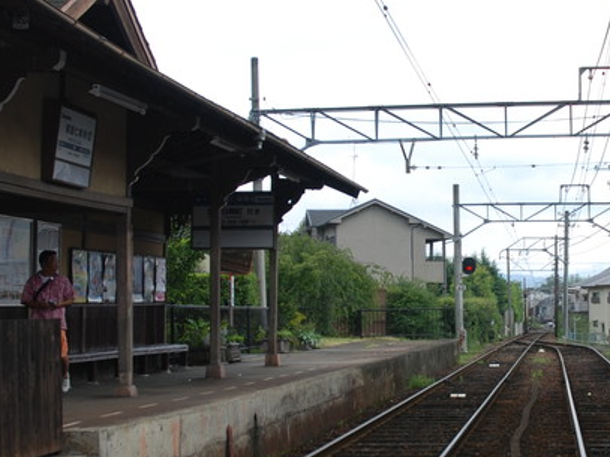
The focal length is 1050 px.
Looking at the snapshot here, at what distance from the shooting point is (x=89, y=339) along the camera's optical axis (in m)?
14.1

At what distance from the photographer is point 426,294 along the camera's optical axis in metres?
44.8

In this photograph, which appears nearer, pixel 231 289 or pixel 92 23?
pixel 92 23

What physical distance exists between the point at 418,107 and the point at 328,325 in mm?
16149

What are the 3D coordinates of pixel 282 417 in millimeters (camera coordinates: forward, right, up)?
(12360, -253, -2215)

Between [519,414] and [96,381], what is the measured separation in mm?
6203

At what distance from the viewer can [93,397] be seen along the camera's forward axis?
1164 cm

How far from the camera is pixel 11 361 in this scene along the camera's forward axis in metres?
7.25

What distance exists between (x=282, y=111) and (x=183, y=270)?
12.7 ft

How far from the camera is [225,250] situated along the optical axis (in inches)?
739

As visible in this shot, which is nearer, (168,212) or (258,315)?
(168,212)

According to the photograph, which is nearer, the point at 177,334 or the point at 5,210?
the point at 5,210

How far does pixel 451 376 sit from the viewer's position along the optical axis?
23964mm

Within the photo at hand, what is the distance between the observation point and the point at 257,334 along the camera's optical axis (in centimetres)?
2509

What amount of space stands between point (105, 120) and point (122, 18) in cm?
146

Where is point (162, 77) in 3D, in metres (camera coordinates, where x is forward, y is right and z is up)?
(9.94, -1.27, 1.37)

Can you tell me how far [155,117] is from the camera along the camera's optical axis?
1195 cm

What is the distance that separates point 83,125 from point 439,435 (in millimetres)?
5711

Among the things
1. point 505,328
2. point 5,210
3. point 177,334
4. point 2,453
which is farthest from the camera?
point 505,328

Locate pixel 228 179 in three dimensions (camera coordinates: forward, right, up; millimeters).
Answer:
(15080, -1040, 681)

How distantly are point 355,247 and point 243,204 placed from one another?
4404cm

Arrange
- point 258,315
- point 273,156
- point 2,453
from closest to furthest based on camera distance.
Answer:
point 2,453
point 273,156
point 258,315

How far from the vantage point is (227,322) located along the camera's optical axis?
2227 centimetres
